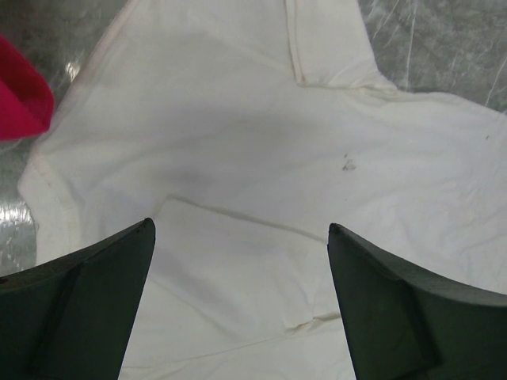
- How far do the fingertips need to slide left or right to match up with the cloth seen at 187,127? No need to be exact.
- Left 48 millimeters
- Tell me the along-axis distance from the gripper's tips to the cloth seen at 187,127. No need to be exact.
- 116 millimeters
